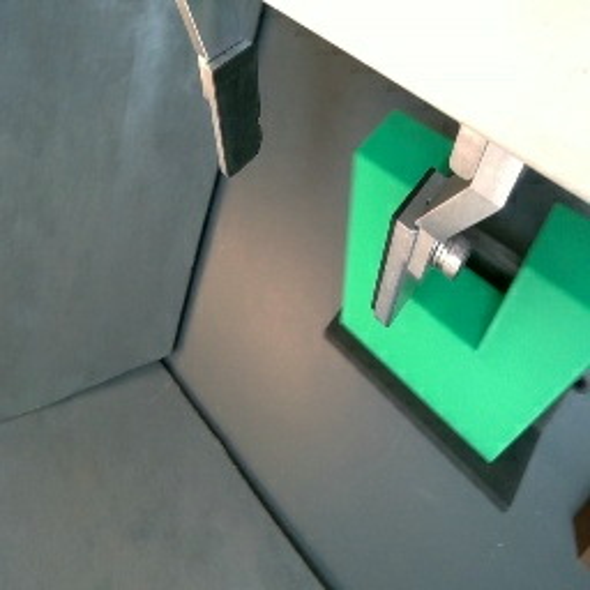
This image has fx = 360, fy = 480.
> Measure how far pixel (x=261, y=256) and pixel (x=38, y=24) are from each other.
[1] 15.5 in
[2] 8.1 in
2
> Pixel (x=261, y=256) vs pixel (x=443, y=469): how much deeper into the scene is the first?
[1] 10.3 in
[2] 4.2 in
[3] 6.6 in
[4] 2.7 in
4
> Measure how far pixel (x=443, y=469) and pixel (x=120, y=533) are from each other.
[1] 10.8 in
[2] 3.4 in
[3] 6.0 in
1
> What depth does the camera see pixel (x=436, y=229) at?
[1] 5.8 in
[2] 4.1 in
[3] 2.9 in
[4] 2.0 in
2
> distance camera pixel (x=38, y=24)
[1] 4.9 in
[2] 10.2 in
2
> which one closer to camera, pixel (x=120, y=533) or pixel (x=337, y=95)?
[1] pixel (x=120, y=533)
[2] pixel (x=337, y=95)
2
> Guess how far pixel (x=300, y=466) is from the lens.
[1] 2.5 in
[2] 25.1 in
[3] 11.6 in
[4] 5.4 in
3
